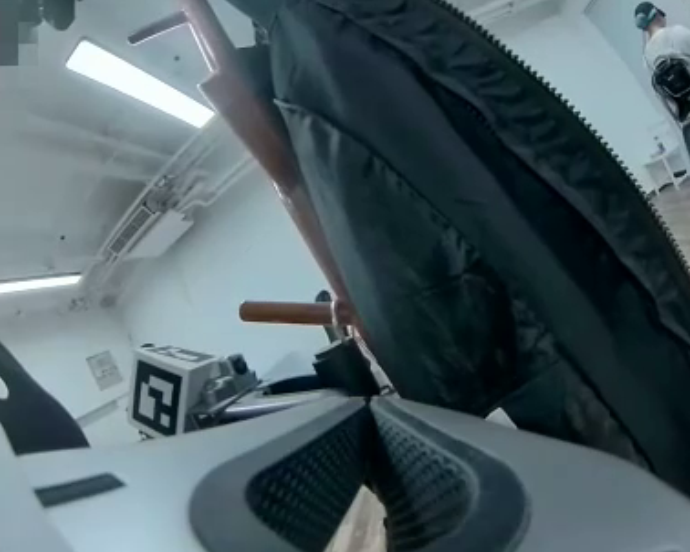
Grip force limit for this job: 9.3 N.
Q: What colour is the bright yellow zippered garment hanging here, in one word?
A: Black, not yellow.
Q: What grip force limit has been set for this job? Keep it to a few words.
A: 9.3 N
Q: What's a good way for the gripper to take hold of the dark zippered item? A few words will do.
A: Pinch a fabric fold gently, avoiding the zipper.
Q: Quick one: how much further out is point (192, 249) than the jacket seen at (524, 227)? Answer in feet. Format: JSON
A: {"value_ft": 11.6}
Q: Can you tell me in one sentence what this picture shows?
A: A gripper with ridged dark pads is in front of a dark zippered garment hanging by a reddish-brown stand, in a white room with a person in the background.
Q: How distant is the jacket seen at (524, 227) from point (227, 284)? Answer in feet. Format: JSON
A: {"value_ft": 12.3}
